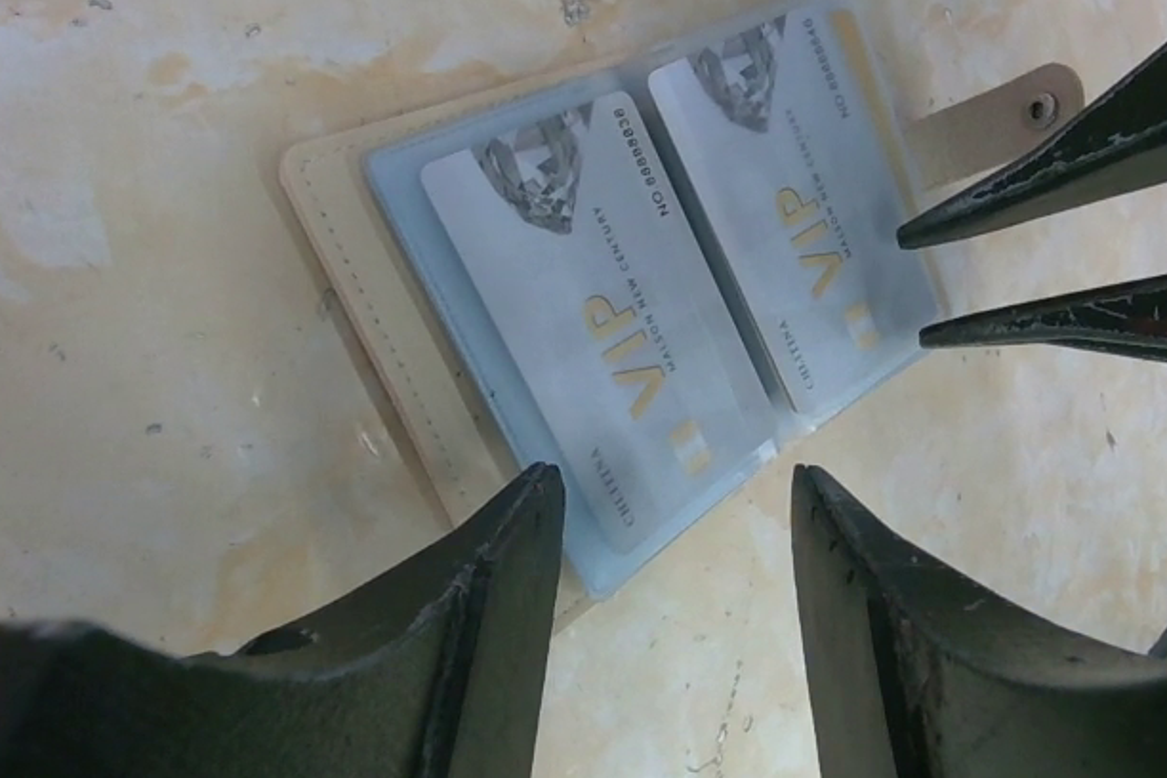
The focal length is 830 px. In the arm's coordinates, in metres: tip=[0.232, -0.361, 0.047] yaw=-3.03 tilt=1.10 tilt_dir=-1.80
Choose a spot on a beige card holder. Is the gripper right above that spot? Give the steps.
Beige card holder: pixel (984, 130)
Where the gripper would land: (611, 484)
Gap right in the image ≈ 0.114 m
Gap up in the image ≈ 0.101 m
Image right, in the arm's axes = (cos(yaw), sin(yaw)) = (cos(-3.03), sin(-3.03)) = (-0.994, -0.111)
Image up, in the arm's axes = (-sin(yaw), cos(yaw)) = (0.111, -0.994)
Move = gap right * image right + gap up * image up = 0.114 * (-0.994, -0.111) + 0.101 * (0.111, -0.994) = (-0.102, -0.113) m
New position = tip + move = (0.232, -0.361) + (-0.102, -0.113) = (0.130, -0.474) m
Distance to move = sqrt((-0.102)^2 + (-0.113)^2) = 0.152 m
Lined up (within 0.02 m)? 0.152 >= 0.02, so no
